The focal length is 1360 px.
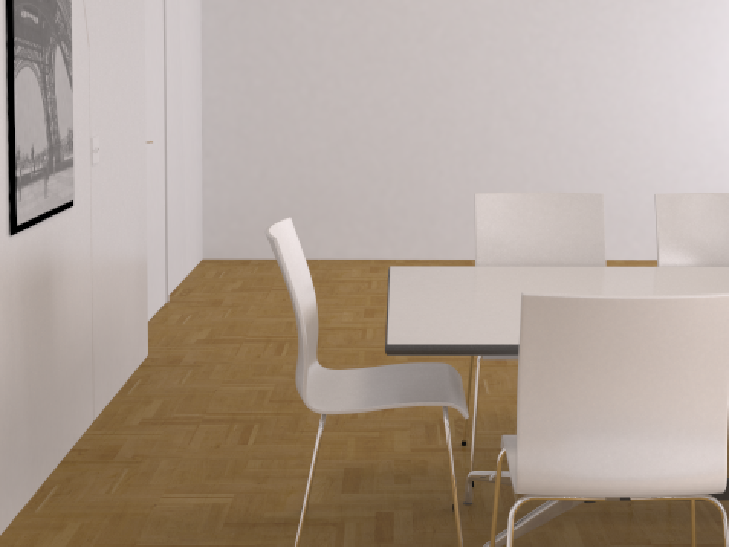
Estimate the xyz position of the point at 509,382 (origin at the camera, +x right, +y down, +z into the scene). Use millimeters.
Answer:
(636, 474, 5955)

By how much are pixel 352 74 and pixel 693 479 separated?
649 centimetres

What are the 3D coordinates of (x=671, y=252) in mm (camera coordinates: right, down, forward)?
(1115, -74, 4882)

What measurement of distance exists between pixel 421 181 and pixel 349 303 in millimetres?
1773

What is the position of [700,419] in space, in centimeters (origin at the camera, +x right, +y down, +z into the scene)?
(75, 32, 302)

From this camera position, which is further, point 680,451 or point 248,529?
point 248,529

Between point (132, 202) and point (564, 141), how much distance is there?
159 inches

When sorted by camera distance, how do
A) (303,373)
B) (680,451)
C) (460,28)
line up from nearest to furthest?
(680,451) < (303,373) < (460,28)

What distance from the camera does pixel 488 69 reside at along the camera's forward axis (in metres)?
9.18

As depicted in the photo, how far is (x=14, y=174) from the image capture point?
4180 mm

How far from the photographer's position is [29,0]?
4.25 m

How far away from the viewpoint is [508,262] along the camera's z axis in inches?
193

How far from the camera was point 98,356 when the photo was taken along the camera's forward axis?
545 centimetres

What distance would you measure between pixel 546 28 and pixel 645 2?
27.8 inches

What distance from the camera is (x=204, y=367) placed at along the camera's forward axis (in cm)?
627

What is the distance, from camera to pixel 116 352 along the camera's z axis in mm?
5805

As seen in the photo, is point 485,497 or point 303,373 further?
point 485,497

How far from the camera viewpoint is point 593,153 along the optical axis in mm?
9252

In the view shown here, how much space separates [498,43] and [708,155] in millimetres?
1645

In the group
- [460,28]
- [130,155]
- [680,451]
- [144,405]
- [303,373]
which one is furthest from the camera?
[460,28]

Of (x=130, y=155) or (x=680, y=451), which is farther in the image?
(x=130, y=155)

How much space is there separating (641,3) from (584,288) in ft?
17.8

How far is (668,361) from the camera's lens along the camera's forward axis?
2.95 m
